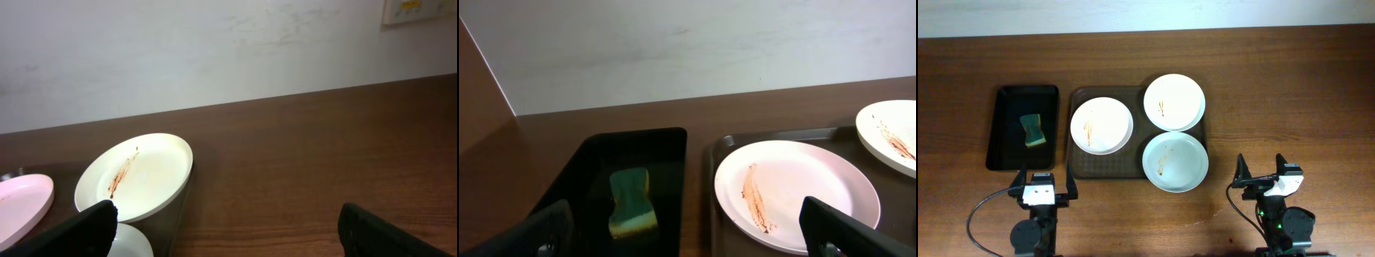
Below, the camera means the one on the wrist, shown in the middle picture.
- How far from the tips of my gripper is the back plate located at column 891, row 134? (Unit: centimetres)
- 41.8cm away.
